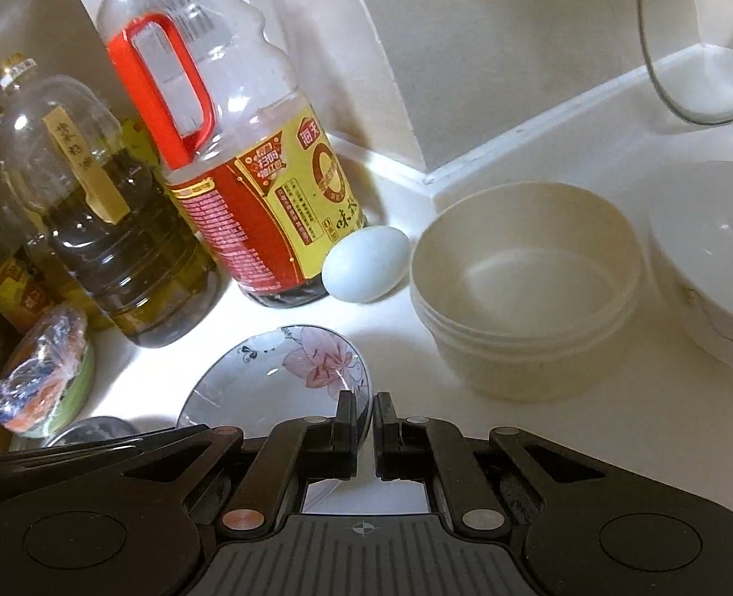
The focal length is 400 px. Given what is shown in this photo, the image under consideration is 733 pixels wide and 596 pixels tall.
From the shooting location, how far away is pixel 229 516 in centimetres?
5.6

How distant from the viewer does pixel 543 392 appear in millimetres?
171

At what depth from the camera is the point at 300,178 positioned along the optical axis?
0.24 meters

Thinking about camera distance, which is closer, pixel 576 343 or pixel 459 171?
pixel 576 343

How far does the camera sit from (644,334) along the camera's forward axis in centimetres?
17.7

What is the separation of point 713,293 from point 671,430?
2.67 inches

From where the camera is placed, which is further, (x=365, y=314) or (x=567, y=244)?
(x=365, y=314)

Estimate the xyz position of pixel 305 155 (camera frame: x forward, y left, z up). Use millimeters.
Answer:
(239, 37, 87)

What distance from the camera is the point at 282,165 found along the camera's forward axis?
0.753 ft

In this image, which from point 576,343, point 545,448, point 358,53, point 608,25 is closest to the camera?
point 545,448

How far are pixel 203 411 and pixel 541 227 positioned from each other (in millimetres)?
213

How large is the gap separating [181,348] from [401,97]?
25.7cm

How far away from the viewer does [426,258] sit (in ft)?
0.71

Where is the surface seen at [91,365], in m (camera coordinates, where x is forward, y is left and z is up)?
(0.325, 0.263, -0.064)

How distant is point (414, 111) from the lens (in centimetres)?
22.1

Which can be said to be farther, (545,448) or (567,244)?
(567,244)

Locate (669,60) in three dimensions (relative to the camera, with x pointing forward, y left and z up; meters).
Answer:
(0.291, -0.324, 0.253)

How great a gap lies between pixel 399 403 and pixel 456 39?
212 mm

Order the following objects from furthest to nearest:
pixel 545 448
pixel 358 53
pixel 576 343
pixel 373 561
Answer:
pixel 358 53
pixel 576 343
pixel 545 448
pixel 373 561

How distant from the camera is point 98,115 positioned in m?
0.25

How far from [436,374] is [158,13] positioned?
25.8 centimetres

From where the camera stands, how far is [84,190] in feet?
0.83

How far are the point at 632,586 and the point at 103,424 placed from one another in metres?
0.29
